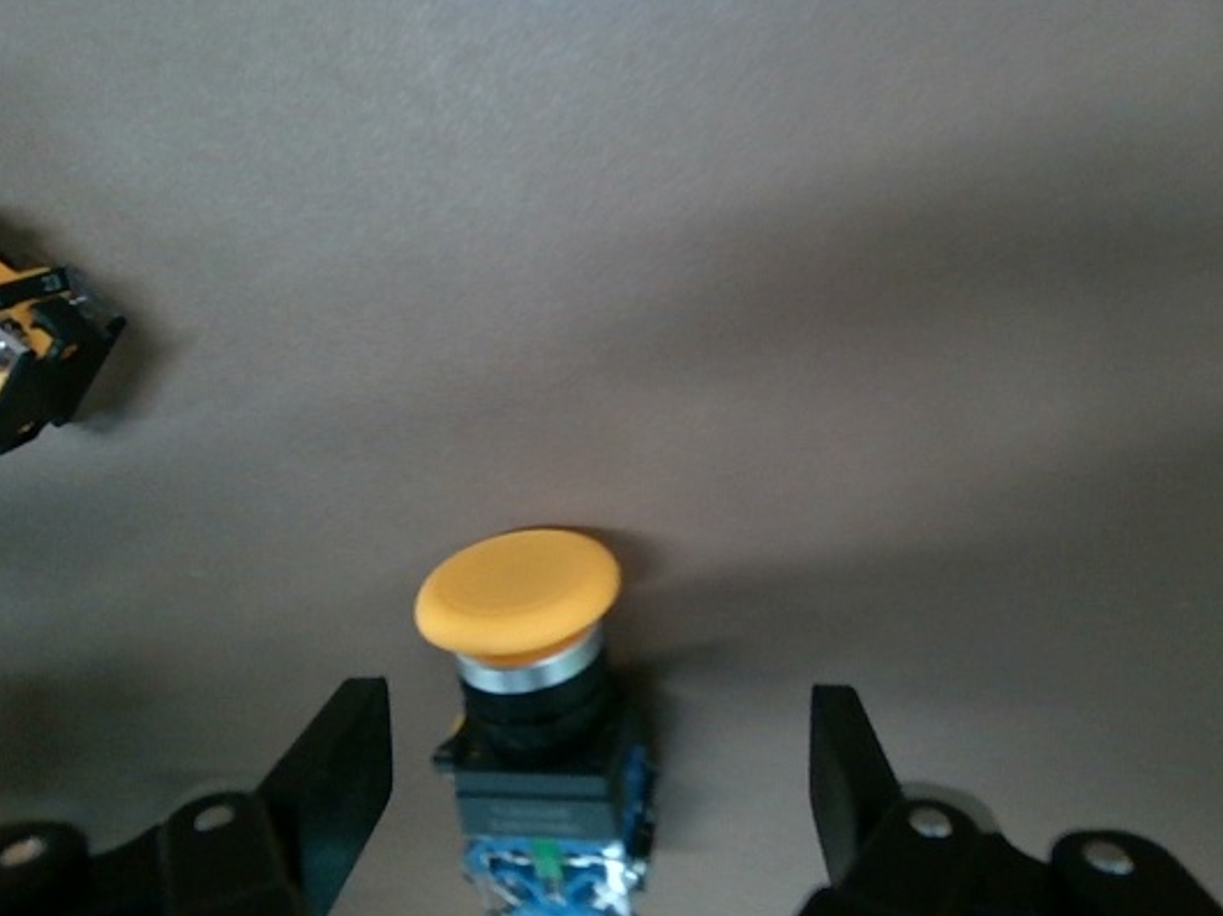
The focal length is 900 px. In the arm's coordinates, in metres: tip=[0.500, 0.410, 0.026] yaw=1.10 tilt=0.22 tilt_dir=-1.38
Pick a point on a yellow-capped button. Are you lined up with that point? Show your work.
Yellow-capped button: at (527, 702)
Where the gripper would land: (617, 693)
Error right in the picture: about -0.014 m
Error up in the picture: about 0.005 m
Picture right, in the arm's axes = (cos(yaw), sin(yaw)) = (cos(1.10), sin(1.10)) = (0.454, 0.891)
Picture up, in the arm's axes = (-sin(yaw), cos(yaw)) = (-0.891, 0.454)
Move = error right * picture right + error up * picture up = -0.014 * (0.454, 0.891) + 0.005 * (-0.891, 0.454) = (-0.011, -0.010) m
New position = tip + move = (0.500, 0.410) + (-0.011, -0.010) = (0.489, 0.400) m
Distance to move = sqrt((-0.011)^2 + (-0.010)^2) = 0.015 m
Lined up (within 0.02 m)? 0.015 < 0.02, so yes
